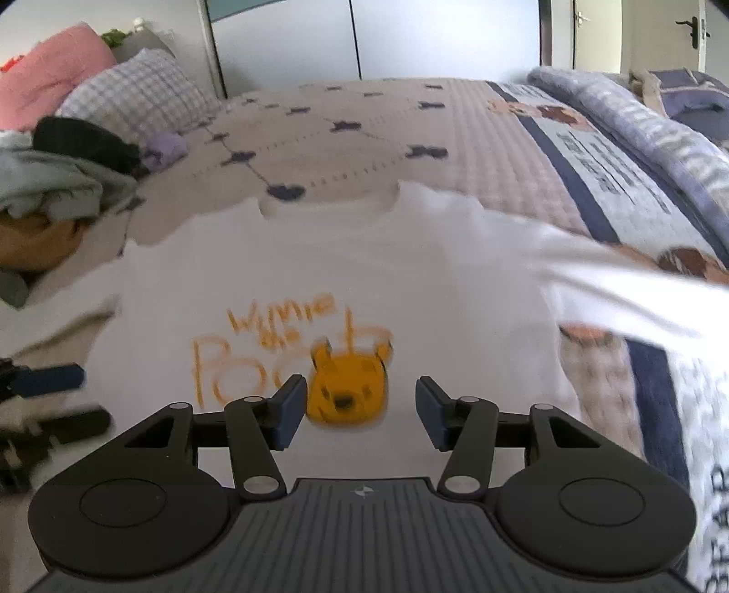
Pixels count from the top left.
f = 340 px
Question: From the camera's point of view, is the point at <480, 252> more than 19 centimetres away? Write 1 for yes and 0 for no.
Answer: 1

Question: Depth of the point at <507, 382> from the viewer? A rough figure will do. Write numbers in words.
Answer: Seventeen centimetres.

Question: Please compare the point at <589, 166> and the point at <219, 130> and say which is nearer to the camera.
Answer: The point at <589, 166>.

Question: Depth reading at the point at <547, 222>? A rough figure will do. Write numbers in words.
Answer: Twenty-eight centimetres.

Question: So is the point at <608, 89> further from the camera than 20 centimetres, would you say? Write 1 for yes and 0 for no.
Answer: 1

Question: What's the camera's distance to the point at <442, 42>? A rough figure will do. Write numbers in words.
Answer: One hundred twenty centimetres.

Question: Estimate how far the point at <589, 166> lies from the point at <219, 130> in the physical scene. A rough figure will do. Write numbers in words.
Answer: Eighty centimetres.

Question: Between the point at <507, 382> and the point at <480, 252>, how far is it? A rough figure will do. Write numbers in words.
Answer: Eleven centimetres.

